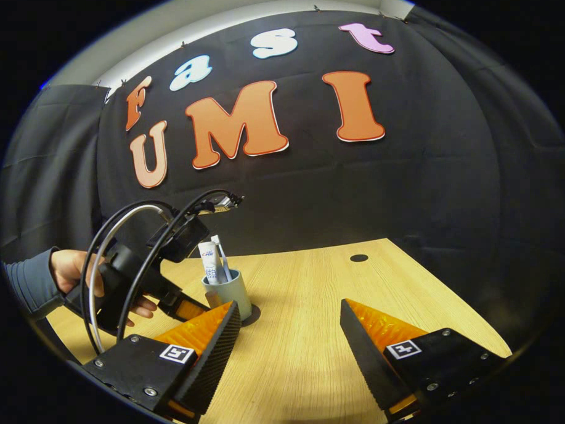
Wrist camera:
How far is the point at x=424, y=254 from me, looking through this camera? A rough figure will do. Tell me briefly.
From the viewpoint of this photo, the point at x=424, y=254 is 23 inches away.
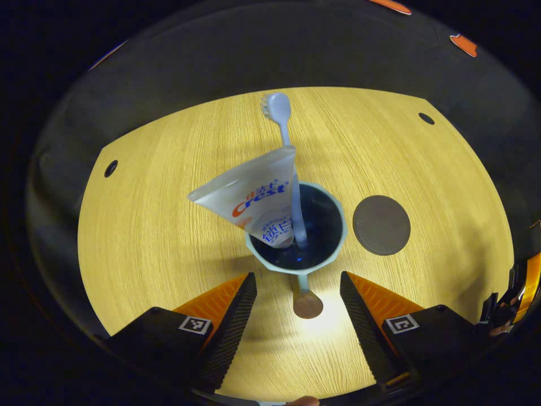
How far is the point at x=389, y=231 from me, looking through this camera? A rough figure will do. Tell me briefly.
From the viewpoint of this photo, the point at x=389, y=231 is 9 inches away.
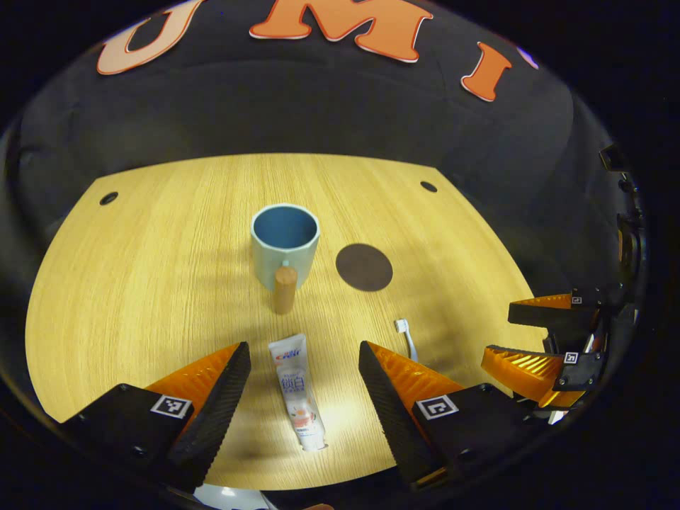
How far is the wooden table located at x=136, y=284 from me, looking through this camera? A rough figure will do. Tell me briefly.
From the viewpoint of this photo, the wooden table located at x=136, y=284 is 8 inches away.
